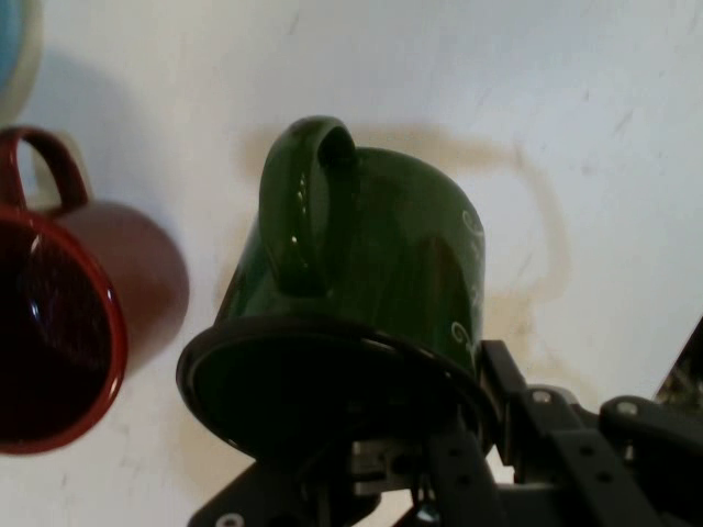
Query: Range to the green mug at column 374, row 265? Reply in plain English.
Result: The green mug at column 374, row 265 sits about 5.9 in away.
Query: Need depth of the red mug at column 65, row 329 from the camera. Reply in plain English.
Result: It's about 13.5 in away.
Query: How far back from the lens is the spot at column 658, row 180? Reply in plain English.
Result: The depth is 11.9 in.
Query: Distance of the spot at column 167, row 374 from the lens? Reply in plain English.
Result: The spot at column 167, row 374 sits about 13.5 in away.
